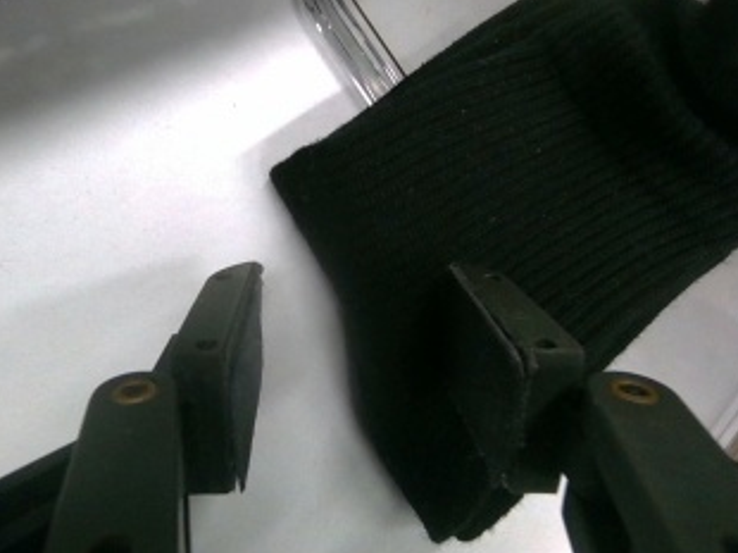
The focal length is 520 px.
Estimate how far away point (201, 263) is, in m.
0.115
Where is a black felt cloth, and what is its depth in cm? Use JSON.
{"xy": [555, 160], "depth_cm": 11.9}
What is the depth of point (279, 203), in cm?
12.5
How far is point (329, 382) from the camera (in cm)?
11.9
